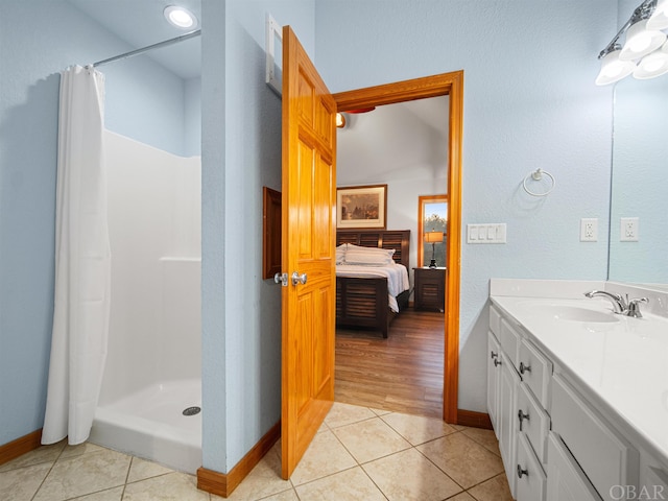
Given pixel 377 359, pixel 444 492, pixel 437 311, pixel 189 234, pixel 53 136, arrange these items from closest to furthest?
pixel 444 492 → pixel 53 136 → pixel 189 234 → pixel 377 359 → pixel 437 311

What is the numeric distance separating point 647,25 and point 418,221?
4.36m

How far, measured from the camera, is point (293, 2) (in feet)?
5.67

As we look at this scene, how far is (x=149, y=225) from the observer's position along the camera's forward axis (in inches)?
80.5

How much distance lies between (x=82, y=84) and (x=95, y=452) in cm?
192

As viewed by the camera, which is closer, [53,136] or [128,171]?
[53,136]

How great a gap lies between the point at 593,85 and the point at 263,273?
205cm

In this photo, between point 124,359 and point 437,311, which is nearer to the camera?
point 124,359

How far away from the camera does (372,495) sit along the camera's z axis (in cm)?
125

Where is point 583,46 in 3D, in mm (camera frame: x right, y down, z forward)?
(1372, -1120, 1591)

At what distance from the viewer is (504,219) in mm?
1712

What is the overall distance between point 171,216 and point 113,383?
1172 millimetres

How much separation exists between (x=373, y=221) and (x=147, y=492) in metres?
5.03

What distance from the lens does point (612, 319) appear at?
1.21 meters

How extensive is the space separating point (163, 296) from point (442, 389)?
7.23 feet

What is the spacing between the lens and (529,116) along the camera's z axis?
5.47 ft

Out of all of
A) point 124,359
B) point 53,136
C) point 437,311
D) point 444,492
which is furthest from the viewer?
point 437,311

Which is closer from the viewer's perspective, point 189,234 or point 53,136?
point 53,136

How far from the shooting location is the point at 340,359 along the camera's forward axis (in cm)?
280

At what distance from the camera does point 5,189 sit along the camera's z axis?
140cm

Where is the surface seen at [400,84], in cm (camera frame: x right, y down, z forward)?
(42, -106, 184)

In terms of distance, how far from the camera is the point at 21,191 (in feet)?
4.77

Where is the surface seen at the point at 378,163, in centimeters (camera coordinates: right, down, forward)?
(85, -167, 555)
